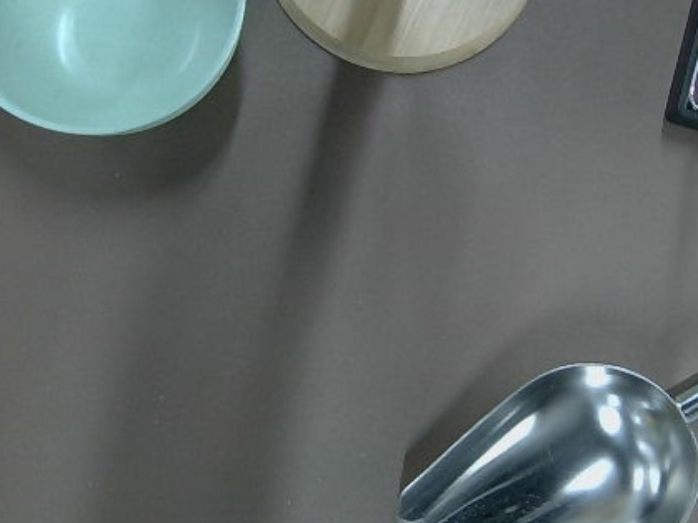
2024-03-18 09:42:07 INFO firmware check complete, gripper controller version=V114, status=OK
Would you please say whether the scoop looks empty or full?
It looks empty.
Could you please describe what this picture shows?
A shiny metal scoop, part of a pale green bowl, the edge of a round wooden object and a bit of something black lie on a plain grey-brown surface.
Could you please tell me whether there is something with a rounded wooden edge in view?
Yes, there is one at the top.
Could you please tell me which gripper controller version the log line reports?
V114
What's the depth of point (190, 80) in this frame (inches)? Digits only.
14.7
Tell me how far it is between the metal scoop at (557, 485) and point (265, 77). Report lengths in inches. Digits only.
9.9
